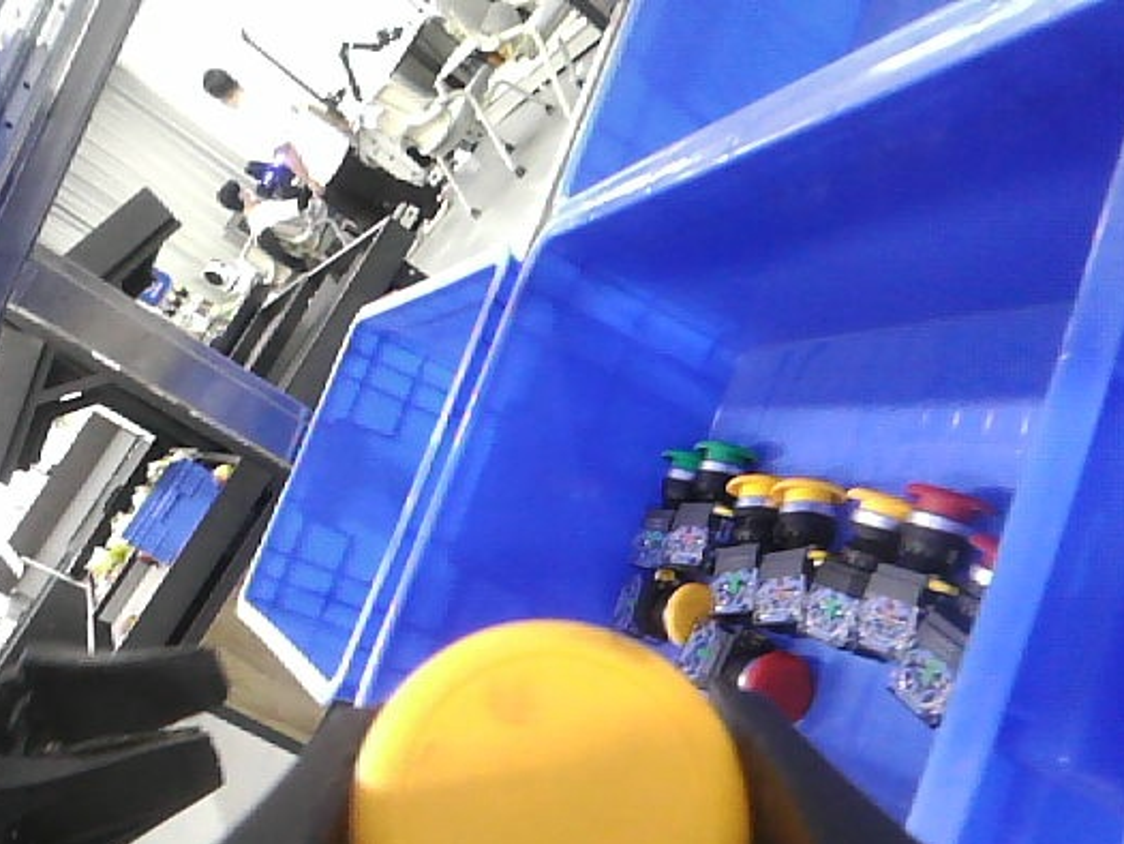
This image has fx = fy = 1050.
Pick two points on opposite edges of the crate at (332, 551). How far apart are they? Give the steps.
Actual size ≈ 32.0 cm
Edges: (288, 665), (439, 280)
Apparent size = √((439 - 288)² + (665 - 280)²) = 414 px
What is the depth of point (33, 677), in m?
0.39
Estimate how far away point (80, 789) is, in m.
0.34
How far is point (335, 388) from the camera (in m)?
1.04
